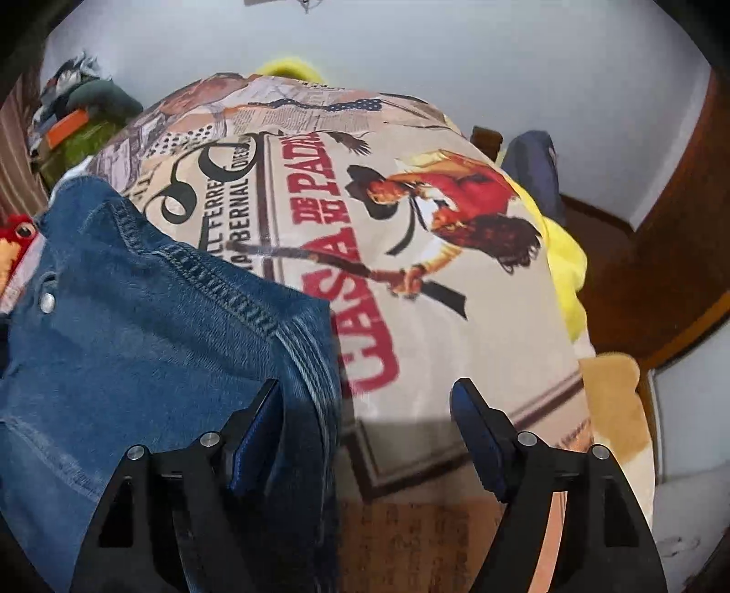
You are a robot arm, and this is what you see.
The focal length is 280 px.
Depth to the printed sheet near 456,319, please. Answer in mm. Leave out the unit.
=> 149
depth check: the spot at pixel 388,151 vs the spot at pixel 521,363, which is farther
=> spot at pixel 388,151
What depth would a depth sensor at the camera report for the spot at pixel 187,114 (mm)? Leave out the unit.
=> 295
distance camera the spot at pixel 406,407
Answer in mm. Leave out the unit.
=> 125
Given 390 millimetres, is the spot at pixel 504,250 nearer the camera than that? (Y/N)
=> Y
How far from the camera would you say the spot at pixel 437,323 is (mm)? Leave out the unit.
=> 147
